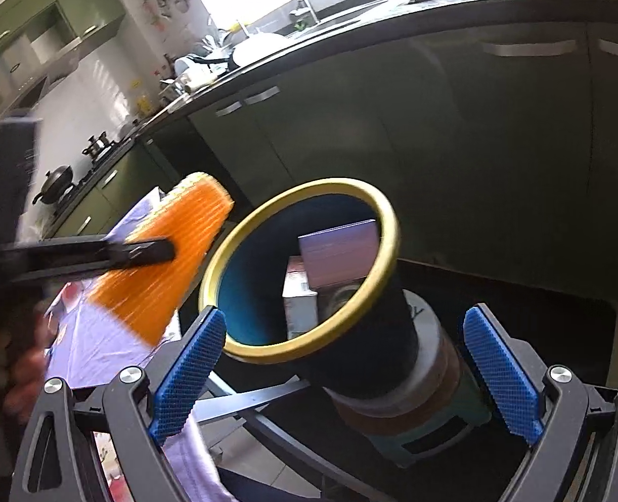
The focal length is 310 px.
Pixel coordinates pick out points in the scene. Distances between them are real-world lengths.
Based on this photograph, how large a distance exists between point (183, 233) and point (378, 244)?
18.2cm

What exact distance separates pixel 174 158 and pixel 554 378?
173.2 centimetres

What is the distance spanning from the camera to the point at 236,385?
1093 mm

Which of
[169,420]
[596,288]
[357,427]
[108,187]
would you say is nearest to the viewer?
[169,420]

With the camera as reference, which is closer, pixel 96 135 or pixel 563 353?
pixel 563 353

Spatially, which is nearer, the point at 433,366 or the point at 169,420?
the point at 169,420

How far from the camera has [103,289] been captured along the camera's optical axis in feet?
0.583

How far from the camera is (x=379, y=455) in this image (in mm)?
677

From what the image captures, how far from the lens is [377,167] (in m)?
0.716

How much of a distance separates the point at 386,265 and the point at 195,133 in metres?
1.114

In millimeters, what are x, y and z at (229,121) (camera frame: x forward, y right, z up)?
(922, -264, 411)

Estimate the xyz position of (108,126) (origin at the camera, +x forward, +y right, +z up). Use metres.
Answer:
(1.885, -1.563, 0.901)

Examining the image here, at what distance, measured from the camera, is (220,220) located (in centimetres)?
25.1

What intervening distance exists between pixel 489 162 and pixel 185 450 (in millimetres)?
625

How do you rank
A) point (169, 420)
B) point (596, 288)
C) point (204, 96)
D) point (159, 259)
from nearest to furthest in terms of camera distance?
point (169, 420), point (159, 259), point (596, 288), point (204, 96)

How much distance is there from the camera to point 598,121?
29.1 centimetres

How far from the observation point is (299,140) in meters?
0.804

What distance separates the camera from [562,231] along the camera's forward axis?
0.507 metres

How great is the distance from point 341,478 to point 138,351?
1.720ft

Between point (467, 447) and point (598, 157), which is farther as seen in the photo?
point (467, 447)

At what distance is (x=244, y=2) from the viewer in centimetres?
117.6

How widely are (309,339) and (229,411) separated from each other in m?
0.253

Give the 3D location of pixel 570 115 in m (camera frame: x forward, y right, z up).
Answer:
(0.322, 0.402, 0.206)
